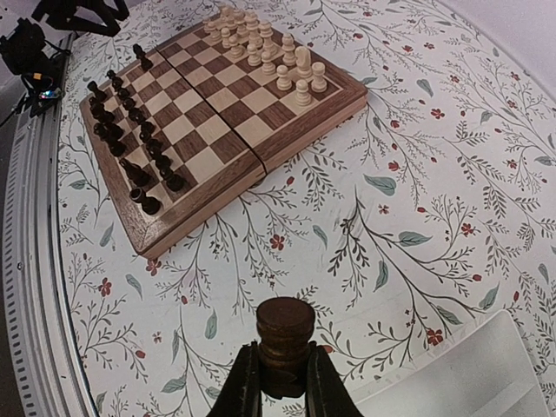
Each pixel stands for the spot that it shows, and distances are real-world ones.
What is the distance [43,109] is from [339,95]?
0.509 meters

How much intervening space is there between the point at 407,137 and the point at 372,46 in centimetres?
16.5

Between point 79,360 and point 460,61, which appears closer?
point 79,360

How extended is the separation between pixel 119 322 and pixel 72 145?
27.2 cm

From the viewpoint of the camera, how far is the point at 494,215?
0.244m

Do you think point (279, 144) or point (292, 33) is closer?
point (279, 144)

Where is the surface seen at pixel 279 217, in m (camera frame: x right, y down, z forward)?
(0.000, 0.010, 0.272)

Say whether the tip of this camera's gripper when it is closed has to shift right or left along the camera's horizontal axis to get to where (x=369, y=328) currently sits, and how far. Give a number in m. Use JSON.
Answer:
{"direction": "right", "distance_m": 0.073}

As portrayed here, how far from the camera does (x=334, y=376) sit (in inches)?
2.74

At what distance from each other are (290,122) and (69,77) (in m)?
0.480

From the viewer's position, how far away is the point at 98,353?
0.765ft

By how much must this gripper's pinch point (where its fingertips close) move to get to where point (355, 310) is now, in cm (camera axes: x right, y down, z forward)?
(6.2, 3.4, 13.6)

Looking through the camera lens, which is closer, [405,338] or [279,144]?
[405,338]

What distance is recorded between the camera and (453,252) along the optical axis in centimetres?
23.7

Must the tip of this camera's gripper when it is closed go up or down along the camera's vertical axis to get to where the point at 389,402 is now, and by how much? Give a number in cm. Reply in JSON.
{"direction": "down", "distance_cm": 10.7}

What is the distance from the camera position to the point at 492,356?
0.628 ft

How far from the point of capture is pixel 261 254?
0.259 meters

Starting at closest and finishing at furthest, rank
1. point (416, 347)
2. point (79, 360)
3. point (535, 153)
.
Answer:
point (416, 347)
point (79, 360)
point (535, 153)

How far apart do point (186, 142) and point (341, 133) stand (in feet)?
0.532

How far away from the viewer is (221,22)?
15.05 inches

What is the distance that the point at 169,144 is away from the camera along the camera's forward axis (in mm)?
292

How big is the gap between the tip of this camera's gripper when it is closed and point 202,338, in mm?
167

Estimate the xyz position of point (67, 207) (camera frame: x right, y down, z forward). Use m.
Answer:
(-0.268, 0.001, 0.309)

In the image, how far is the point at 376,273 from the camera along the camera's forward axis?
0.240m

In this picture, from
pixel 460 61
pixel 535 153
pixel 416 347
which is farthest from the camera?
pixel 460 61

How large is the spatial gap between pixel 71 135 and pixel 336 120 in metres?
0.379

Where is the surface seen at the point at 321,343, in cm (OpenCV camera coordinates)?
(3.4, 11.1, 22.2)
